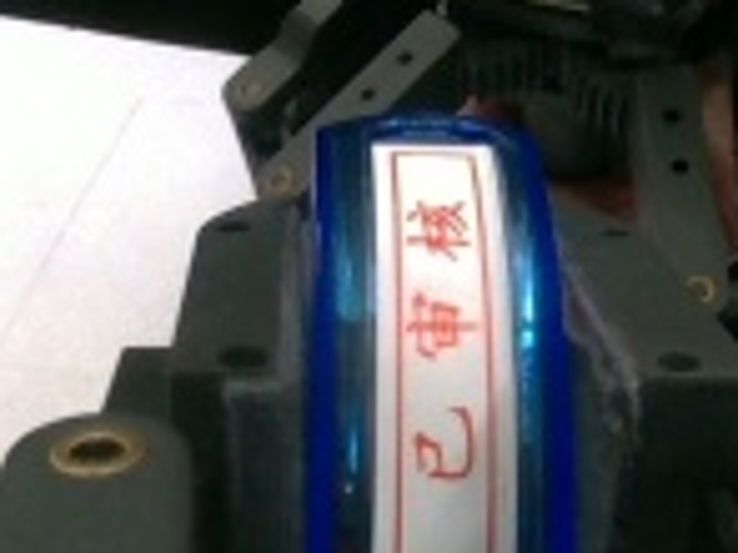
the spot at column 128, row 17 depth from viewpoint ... 101 cm
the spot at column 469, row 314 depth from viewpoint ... 10 cm
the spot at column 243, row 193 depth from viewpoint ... 45 cm
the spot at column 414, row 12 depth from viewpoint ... 23 cm
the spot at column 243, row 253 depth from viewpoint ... 11 cm
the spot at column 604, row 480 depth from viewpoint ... 9 cm
